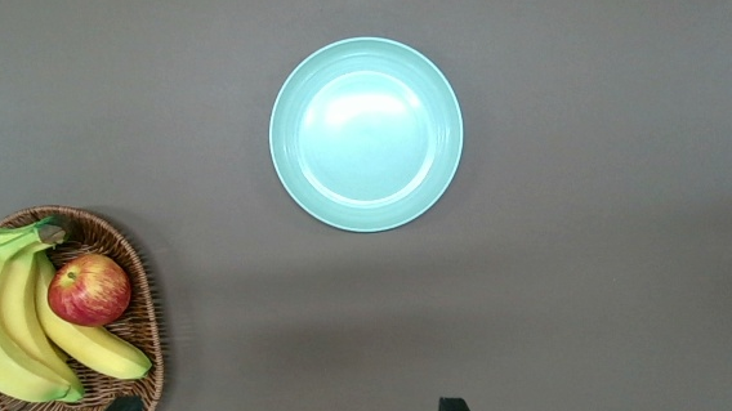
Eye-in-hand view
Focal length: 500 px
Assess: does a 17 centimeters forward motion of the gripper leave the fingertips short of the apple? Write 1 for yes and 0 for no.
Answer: 1
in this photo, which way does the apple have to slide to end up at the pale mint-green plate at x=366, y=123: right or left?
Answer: right
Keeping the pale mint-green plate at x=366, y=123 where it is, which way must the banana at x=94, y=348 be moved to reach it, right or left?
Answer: right
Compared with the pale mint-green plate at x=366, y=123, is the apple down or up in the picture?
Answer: down
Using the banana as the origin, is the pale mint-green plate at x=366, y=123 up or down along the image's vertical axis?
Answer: up
